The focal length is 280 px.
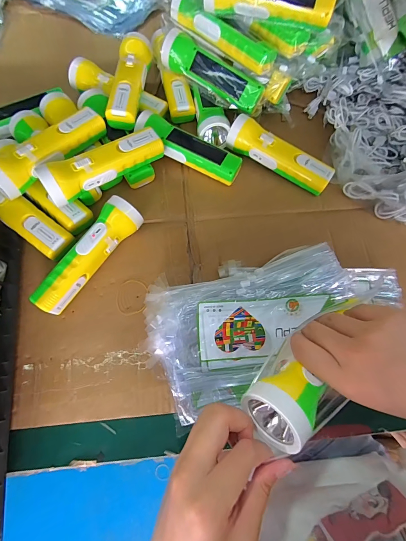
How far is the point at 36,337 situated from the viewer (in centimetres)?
35.3

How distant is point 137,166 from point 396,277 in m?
0.388

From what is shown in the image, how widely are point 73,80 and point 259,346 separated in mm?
514

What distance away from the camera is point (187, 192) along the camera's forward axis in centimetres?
43.1

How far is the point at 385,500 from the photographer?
0.278 meters

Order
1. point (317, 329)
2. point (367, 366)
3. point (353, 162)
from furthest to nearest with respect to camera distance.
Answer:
point (353, 162) > point (317, 329) > point (367, 366)

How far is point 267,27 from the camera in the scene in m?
0.396

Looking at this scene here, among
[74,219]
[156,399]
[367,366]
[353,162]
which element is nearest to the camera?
[367,366]

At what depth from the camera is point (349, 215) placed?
1.358ft

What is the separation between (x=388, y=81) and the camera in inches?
17.55

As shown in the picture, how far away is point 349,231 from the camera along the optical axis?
0.410 meters

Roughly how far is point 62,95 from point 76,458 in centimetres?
51.0

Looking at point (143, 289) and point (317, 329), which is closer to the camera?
point (317, 329)

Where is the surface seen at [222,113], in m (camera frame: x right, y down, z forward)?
(0.031, -0.252, 0.444)

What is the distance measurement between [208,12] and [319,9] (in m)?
0.149

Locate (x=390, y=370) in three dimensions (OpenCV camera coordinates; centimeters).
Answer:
(12.4, 6.6, 18.3)

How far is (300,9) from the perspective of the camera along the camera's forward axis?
35.4 centimetres

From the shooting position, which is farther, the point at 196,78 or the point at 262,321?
the point at 196,78

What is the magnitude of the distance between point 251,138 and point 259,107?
2.76 inches

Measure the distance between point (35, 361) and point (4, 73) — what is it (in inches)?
22.23

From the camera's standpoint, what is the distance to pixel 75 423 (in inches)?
12.79

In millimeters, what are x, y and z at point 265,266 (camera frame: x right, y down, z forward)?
(81, -5, 357)

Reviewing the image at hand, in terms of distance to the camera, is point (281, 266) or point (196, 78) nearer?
point (281, 266)
